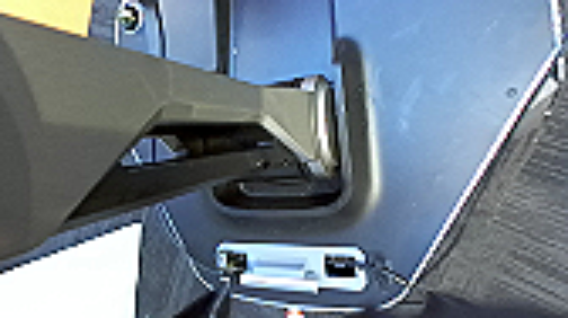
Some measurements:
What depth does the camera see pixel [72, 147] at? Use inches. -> Roughly 4.2 in
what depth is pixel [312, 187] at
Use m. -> Roughly 0.440 m
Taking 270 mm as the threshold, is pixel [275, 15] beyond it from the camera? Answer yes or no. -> Yes
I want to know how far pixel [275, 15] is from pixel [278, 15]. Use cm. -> Roughly 0.6 cm
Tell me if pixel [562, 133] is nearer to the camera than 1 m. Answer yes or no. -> Yes
